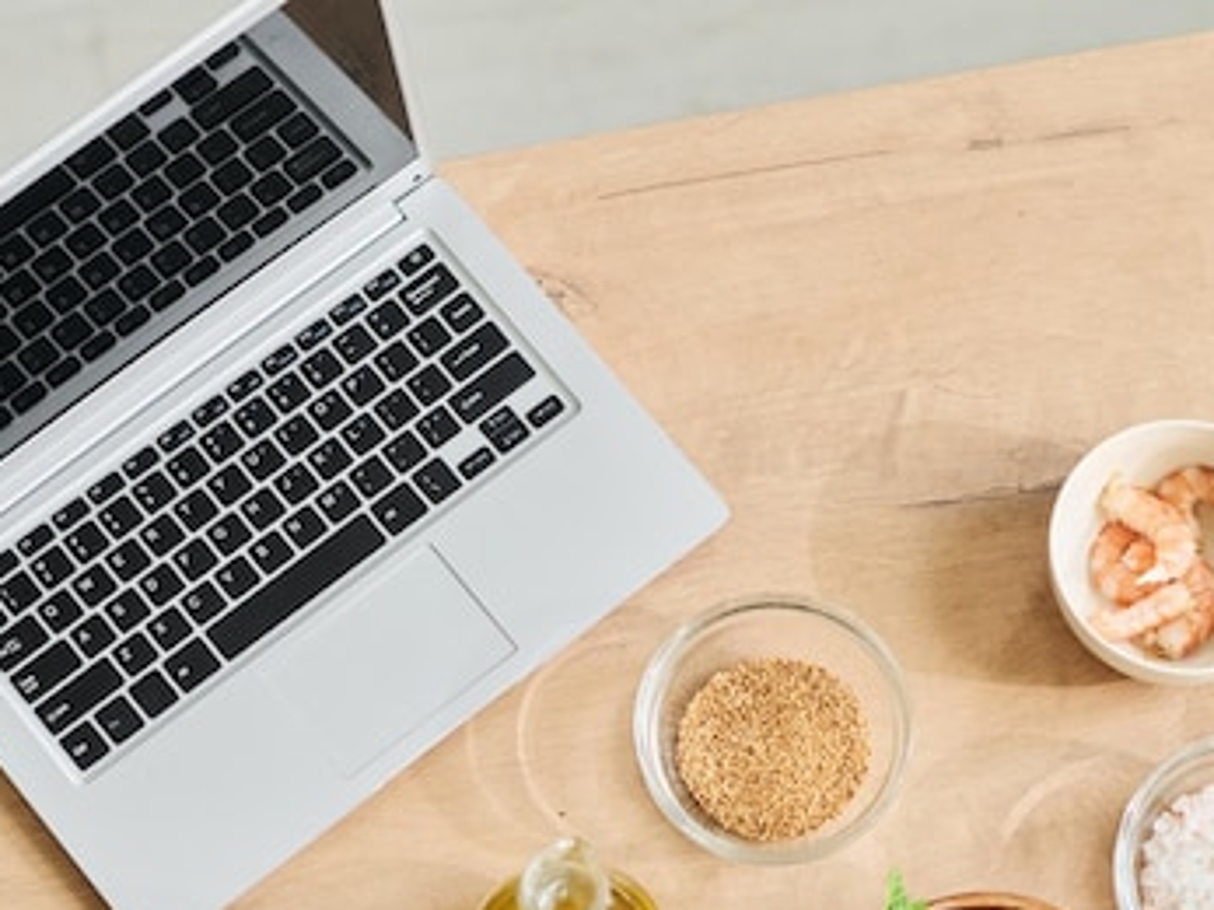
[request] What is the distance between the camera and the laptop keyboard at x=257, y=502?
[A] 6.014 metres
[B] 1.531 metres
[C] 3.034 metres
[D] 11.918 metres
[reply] B
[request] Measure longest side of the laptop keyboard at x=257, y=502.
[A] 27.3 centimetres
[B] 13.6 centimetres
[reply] A
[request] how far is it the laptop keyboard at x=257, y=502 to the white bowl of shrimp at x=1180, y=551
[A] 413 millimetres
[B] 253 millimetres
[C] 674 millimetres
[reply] A
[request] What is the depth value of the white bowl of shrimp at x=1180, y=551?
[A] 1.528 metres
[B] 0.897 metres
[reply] A
